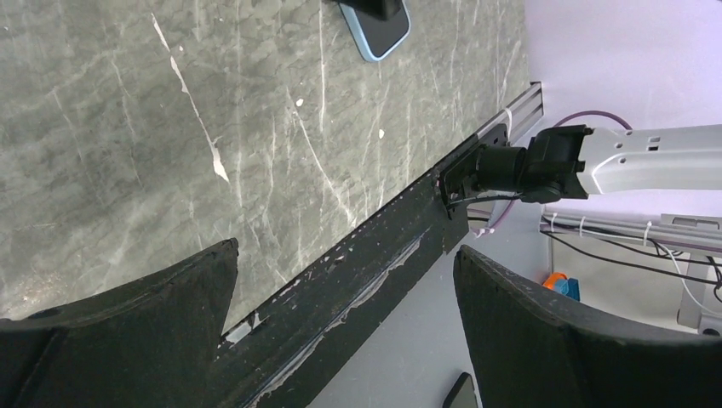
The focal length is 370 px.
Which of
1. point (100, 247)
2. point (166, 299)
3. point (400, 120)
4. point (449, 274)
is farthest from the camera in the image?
point (449, 274)

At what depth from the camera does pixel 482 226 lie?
1.852ft

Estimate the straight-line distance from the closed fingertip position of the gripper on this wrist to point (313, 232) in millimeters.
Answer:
183

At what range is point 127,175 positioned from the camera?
0.713 ft

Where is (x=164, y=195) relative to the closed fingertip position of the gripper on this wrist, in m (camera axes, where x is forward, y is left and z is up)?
(0.085, 0.119, 0.025)

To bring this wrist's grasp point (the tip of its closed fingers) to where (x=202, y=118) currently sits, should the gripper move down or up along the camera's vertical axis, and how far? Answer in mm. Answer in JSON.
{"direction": "up", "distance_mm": 76}

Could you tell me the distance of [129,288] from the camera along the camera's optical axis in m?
0.093

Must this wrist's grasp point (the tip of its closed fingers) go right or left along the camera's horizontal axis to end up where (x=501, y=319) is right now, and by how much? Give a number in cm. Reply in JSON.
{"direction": "right", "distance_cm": 4.4}

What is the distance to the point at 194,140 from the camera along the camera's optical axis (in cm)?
24.3

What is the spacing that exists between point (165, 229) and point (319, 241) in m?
0.134

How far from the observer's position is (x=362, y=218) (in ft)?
1.223

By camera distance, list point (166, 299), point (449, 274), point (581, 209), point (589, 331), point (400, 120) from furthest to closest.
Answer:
1. point (581, 209)
2. point (449, 274)
3. point (400, 120)
4. point (166, 299)
5. point (589, 331)

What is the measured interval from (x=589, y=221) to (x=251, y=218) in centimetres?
72.2

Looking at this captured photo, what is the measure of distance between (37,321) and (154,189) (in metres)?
0.178

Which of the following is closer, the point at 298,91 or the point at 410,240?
the point at 298,91

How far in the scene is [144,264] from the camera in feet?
0.755

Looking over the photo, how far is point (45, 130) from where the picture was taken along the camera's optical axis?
7.41 inches

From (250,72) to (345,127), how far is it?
0.102 metres

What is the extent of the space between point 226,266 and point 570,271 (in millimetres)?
1064

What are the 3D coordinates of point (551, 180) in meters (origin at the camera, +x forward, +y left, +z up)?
(0.430, -0.225, 0.030)

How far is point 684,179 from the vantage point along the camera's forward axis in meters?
0.353

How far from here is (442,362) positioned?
53.0 cm

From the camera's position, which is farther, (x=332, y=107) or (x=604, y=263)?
(x=604, y=263)

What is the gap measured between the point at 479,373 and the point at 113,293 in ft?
0.349

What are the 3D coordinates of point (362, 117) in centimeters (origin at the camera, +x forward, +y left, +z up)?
(35.6, -0.2, 8.6)

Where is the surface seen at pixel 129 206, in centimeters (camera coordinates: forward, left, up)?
(22.0, 13.9, 0.0)

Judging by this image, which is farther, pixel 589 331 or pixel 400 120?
pixel 400 120
